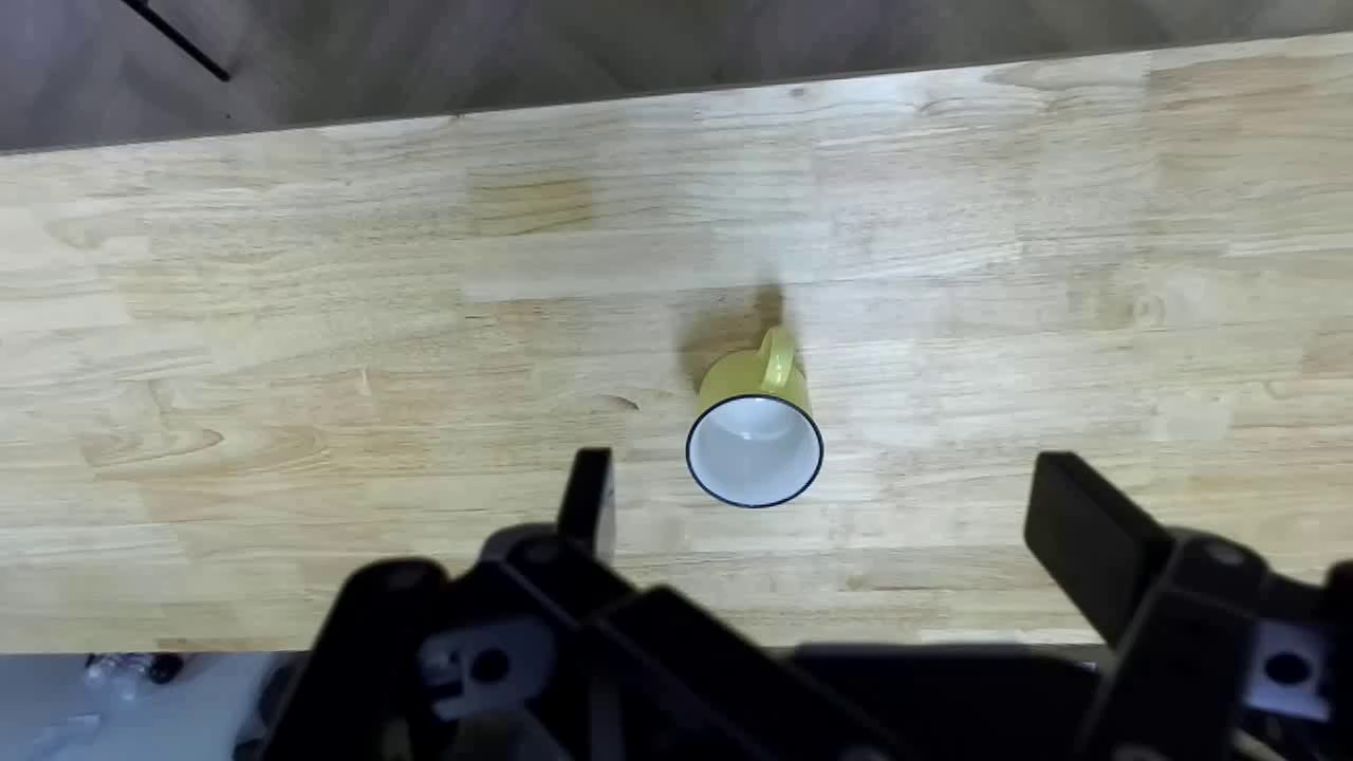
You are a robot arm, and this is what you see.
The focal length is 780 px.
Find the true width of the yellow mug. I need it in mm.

92 mm.

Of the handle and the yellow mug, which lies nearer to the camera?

The handle.

